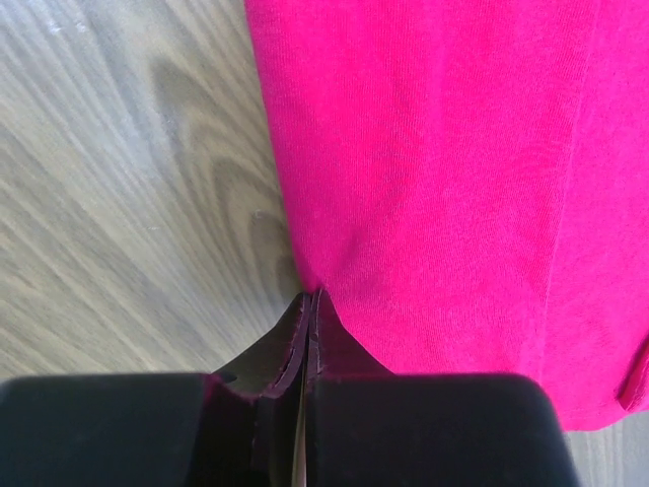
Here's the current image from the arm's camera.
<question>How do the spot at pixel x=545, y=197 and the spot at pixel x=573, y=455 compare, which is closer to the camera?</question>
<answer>spot at pixel x=545, y=197</answer>
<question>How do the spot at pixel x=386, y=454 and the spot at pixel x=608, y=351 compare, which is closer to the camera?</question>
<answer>spot at pixel x=386, y=454</answer>
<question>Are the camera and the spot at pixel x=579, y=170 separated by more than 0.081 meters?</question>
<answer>Yes</answer>
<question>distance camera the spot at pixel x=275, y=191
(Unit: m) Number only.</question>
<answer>0.125</answer>
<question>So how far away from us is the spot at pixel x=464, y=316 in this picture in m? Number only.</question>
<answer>0.159</answer>
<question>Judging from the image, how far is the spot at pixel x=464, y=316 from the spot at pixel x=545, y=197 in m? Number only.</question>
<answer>0.054</answer>
